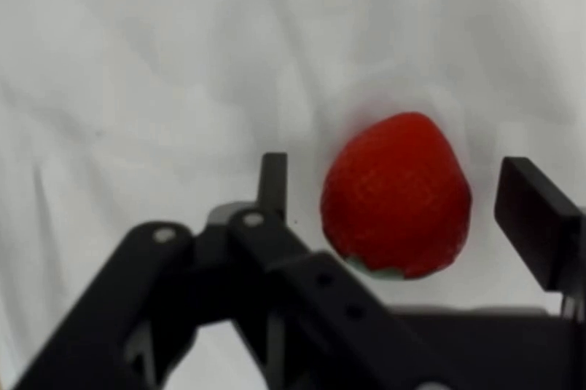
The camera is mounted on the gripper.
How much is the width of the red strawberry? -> ~1.7 in
